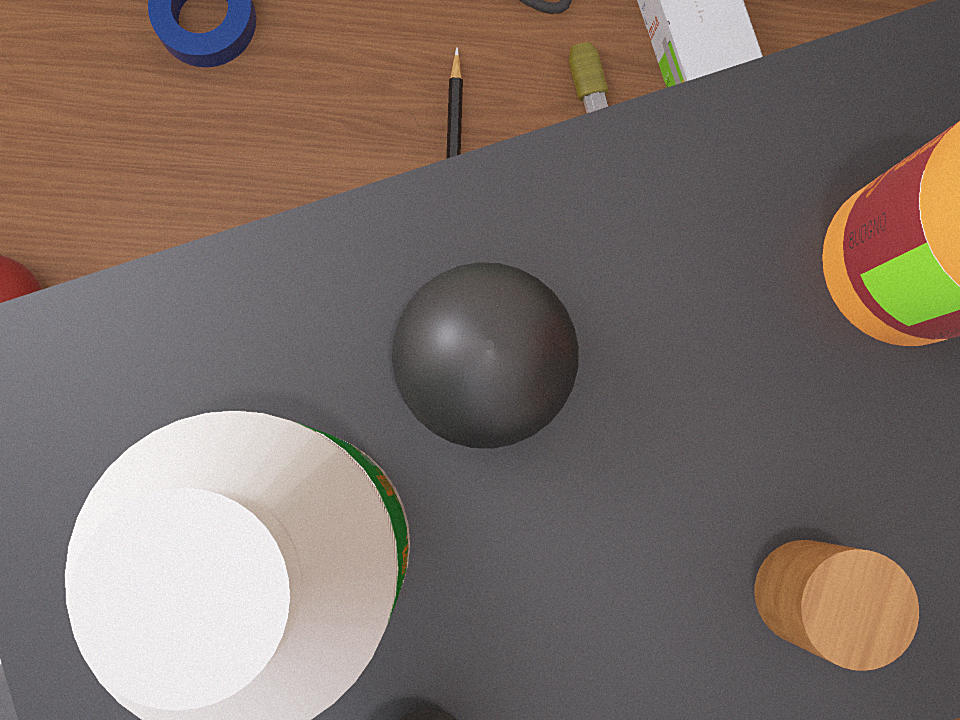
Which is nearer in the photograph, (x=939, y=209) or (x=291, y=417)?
(x=939, y=209)

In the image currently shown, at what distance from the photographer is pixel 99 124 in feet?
2.109

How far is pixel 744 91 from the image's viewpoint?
28.9cm

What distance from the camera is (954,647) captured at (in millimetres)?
276

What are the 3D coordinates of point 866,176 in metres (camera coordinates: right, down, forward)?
(0.099, -0.047, 0.288)

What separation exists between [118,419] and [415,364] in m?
0.082

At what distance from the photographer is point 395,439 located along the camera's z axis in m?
0.277

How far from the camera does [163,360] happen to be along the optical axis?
278 millimetres

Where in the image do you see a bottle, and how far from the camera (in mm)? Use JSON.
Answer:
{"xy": [235, 569], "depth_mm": 155}

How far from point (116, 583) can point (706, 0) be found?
546 millimetres

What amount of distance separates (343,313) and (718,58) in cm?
40.3

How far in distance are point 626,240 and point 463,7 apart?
16.32 inches

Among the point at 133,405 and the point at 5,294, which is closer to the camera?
the point at 133,405

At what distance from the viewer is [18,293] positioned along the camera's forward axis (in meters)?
0.585

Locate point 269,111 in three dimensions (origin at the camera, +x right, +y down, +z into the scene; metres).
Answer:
(-0.121, -0.143, 0.647)

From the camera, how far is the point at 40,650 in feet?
0.884

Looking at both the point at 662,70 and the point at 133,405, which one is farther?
the point at 662,70

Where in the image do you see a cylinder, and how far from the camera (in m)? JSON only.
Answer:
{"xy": [838, 603], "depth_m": 0.240}

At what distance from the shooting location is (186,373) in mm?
277
